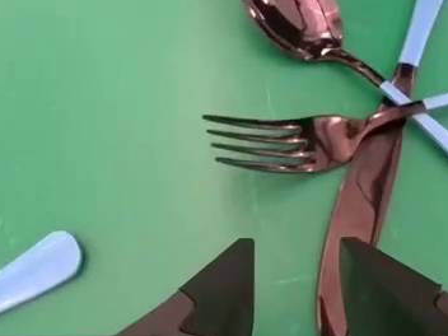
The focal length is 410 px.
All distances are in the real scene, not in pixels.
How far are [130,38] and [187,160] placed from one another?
7.5 cm

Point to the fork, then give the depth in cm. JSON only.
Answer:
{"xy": [333, 141], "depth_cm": 16.8}

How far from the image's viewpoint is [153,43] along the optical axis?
0.206m

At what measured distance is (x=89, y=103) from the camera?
0.633 feet

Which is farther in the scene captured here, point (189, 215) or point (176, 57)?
point (176, 57)

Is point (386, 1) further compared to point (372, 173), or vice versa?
point (386, 1)

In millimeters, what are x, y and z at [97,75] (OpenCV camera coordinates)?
(-58, -43, 200)

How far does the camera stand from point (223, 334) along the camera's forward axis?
0.210 ft

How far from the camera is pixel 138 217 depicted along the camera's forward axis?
0.165m

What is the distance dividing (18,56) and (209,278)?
17.9 cm

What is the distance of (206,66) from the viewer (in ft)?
0.644

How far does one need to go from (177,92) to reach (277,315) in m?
0.106

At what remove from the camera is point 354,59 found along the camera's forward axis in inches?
7.28

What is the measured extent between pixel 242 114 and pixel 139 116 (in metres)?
0.045

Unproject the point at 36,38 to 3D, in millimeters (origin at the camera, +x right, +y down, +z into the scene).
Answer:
(-91, -63, 215)

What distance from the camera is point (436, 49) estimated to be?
0.617 feet

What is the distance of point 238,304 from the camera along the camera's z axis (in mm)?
77
